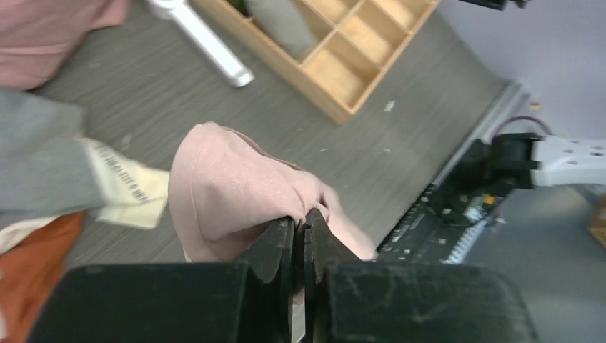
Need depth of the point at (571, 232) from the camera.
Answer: Roughly 65.9 cm from the viewpoint.
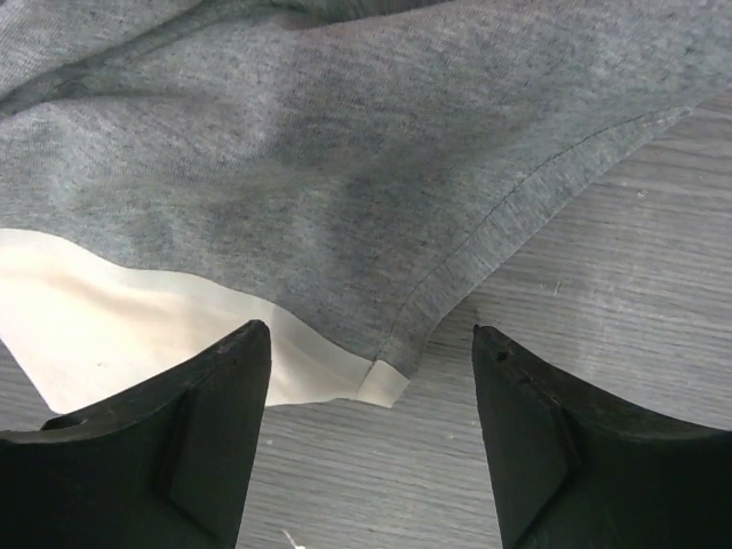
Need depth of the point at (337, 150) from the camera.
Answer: Roughly 10.7 cm from the viewpoint.
